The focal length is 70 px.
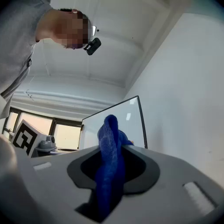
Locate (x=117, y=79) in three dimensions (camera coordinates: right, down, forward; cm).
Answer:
(20.8, -119.2, 224.0)

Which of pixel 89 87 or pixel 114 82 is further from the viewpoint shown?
pixel 114 82

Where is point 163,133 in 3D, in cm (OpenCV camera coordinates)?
(60.3, 25.8, 63.1)

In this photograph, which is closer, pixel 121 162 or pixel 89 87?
pixel 121 162

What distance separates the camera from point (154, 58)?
89.0 cm

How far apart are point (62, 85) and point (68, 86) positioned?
22.8 centimetres

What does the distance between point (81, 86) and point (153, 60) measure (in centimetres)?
193.4

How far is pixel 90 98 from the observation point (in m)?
1.271

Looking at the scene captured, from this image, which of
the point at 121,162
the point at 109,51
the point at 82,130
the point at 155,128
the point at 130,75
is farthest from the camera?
the point at 130,75

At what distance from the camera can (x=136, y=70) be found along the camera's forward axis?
71.68 inches

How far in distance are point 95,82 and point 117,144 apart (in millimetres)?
2265

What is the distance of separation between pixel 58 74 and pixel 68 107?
137.1 centimetres

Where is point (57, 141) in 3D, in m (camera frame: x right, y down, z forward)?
(-1.441, 0.785, 1.383)

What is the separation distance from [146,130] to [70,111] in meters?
1.738

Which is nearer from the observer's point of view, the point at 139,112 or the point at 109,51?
the point at 139,112

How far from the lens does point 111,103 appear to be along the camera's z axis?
1.415 metres

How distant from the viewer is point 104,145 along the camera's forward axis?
0.272ft

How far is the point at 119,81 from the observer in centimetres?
233.2

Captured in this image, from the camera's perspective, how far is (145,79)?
1.112 metres

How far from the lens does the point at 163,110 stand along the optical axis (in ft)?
2.312

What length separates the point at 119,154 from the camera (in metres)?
0.091

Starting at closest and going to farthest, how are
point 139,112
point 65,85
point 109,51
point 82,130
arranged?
point 139,112 < point 82,130 < point 109,51 < point 65,85

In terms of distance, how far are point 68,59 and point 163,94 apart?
8.529ft
